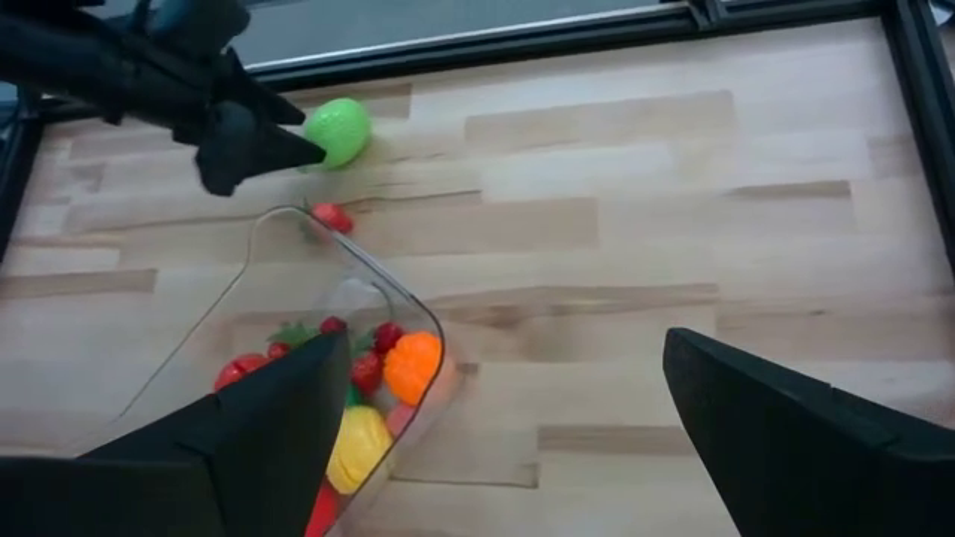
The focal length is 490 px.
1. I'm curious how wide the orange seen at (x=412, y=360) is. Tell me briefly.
Close to 38 mm.
